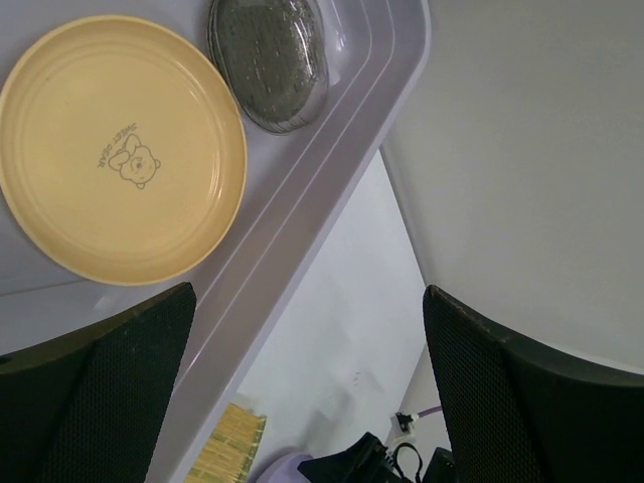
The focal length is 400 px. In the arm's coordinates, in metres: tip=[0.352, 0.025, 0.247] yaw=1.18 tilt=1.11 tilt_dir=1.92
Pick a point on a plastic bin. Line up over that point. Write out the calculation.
Plastic bin: at (305, 171)
Going straight down, the gripper lands at: (52, 226)
Error right in the image ~ 0.224 m
Error up in the image ~ 0.028 m
Image right, in the arm's axes = (cos(yaw), sin(yaw)) = (cos(1.18), sin(1.18)) = (0.381, 0.925)
Image up, in the arm's axes = (-sin(yaw), cos(yaw)) = (-0.925, 0.381)
Move = error right * image right + error up * image up = 0.224 * (0.381, 0.925) + 0.028 * (-0.925, 0.381) = (0.059, 0.218) m
Goal = tip + move = (0.352, 0.025) + (0.059, 0.218) = (0.411, 0.243) m
Length of the move = sqrt(0.059**2 + 0.218**2) = 0.226 m
Already lined up (within 0.02 m)? 0.226 >= 0.02, so no
